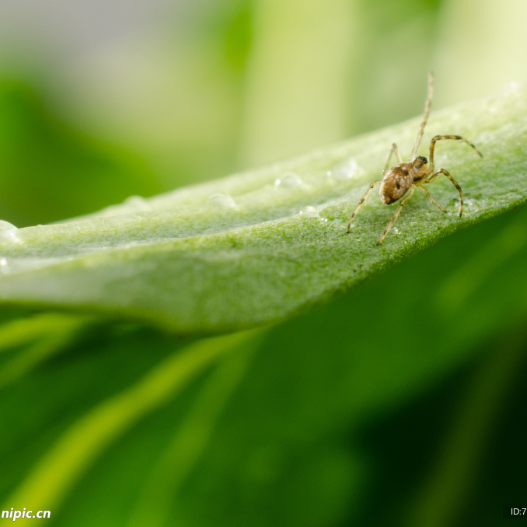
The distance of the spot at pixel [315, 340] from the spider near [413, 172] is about 12mm.
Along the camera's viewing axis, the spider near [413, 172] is 50mm out.
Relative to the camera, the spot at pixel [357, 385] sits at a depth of 55mm.
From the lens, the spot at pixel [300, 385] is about 53mm away.
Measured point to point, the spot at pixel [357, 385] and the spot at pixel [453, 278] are 9mm apart.
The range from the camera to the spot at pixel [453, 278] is 52mm.
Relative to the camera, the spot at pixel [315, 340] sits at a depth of 53mm.
